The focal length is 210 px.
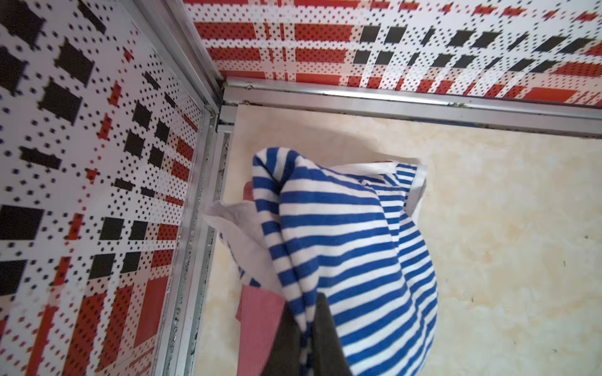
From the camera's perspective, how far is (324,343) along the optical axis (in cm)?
6.5

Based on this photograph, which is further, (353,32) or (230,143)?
(230,143)

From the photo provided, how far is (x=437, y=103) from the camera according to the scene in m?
0.318

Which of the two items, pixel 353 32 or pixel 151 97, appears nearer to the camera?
pixel 151 97

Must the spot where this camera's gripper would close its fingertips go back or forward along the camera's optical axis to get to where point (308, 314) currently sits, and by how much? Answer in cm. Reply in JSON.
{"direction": "back", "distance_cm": 2.5}

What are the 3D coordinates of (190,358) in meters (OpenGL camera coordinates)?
(-0.128, -0.185, -0.241)

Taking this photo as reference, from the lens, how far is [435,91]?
32.7cm

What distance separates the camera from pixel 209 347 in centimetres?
23.3

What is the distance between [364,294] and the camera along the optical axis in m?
0.103

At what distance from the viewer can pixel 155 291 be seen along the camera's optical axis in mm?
261

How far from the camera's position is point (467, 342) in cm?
24.0

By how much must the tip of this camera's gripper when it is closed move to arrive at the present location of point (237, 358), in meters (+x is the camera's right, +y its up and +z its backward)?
(-0.071, -0.128, -0.136)

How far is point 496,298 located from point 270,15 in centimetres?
40.2

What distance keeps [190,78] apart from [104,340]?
277 mm

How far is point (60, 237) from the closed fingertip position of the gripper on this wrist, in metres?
0.186

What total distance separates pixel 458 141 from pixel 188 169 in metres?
0.384

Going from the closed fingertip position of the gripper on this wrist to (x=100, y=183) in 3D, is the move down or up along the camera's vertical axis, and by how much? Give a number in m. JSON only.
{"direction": "up", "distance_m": 0.053}

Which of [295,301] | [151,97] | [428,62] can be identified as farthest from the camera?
[428,62]

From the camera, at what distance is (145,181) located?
9.06 inches

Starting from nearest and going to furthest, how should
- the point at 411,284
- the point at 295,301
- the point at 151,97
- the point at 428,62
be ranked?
the point at 295,301 → the point at 411,284 → the point at 151,97 → the point at 428,62

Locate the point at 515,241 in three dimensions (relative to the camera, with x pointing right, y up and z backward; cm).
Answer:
(27.1, -6.5, -26.7)

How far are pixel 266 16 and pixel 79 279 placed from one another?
28.8 cm

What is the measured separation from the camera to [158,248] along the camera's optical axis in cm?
26.0

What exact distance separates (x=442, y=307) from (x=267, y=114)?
31.6 cm

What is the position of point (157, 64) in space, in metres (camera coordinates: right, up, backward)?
(-0.158, 0.124, -0.229)

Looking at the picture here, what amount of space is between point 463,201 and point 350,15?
254 mm

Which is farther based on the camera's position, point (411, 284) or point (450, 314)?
point (450, 314)
